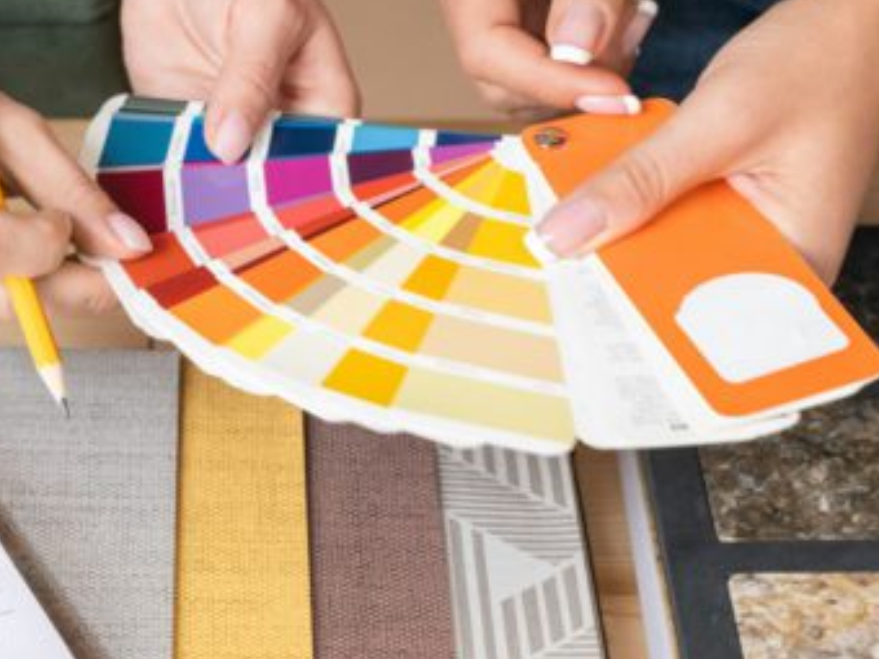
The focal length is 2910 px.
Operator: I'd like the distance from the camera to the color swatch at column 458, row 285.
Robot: 861 millimetres.
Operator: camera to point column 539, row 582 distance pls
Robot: 871 millimetres.
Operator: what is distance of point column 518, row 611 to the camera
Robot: 861 millimetres.
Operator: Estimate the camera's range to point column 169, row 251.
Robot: 884 millimetres.
